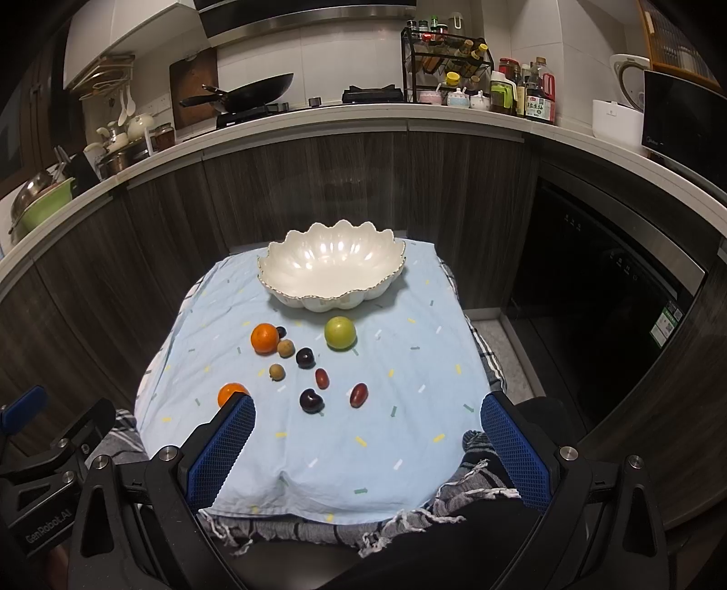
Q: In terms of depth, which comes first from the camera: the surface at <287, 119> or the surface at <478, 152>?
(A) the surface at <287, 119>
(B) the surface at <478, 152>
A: A
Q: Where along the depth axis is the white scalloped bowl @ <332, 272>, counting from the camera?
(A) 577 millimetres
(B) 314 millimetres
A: A
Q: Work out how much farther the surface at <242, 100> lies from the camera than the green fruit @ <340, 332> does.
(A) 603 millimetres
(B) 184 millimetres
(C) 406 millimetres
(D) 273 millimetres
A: D
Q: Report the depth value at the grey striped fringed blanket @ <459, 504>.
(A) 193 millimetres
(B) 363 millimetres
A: A
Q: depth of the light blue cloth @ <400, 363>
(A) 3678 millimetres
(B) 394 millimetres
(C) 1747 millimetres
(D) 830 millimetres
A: B
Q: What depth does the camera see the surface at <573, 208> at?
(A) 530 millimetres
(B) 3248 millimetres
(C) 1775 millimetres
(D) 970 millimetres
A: A
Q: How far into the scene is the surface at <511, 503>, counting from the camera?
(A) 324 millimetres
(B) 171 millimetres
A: B
